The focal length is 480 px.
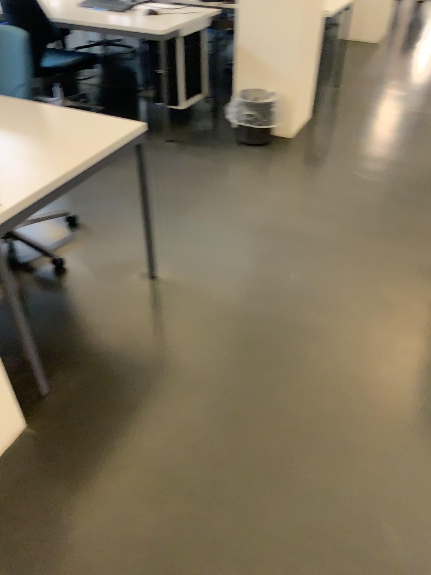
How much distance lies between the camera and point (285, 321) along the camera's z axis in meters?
2.05

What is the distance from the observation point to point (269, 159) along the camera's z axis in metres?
3.30

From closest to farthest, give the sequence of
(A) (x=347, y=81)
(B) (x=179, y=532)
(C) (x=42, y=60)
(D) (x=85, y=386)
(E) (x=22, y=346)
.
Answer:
(B) (x=179, y=532), (E) (x=22, y=346), (D) (x=85, y=386), (C) (x=42, y=60), (A) (x=347, y=81)

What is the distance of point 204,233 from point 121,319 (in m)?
0.76

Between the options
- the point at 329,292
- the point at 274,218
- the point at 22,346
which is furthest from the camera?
the point at 274,218

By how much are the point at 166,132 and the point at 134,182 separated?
816 millimetres

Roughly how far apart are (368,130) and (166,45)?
1.65 meters

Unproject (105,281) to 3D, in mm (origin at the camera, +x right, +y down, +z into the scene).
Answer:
(-513, -3, 2254)

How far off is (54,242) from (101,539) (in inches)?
60.7

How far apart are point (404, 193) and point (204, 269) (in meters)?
1.45

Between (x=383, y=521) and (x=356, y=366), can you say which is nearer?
(x=383, y=521)

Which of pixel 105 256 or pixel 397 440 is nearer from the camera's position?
pixel 397 440

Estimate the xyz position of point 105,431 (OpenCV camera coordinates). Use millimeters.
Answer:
(-367, 505, 1615)

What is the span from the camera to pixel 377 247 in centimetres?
250

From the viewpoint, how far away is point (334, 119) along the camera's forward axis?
3.91m

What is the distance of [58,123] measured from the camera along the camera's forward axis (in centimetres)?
186

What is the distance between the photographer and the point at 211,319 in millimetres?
2057

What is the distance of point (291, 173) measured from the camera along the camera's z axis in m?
3.14

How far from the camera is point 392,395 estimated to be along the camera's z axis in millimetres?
1748

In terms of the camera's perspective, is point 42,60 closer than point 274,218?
No

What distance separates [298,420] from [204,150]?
2277mm

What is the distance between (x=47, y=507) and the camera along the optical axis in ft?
4.64

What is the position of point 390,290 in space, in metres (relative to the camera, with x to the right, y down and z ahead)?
(0.82, 0.04, 2.22)
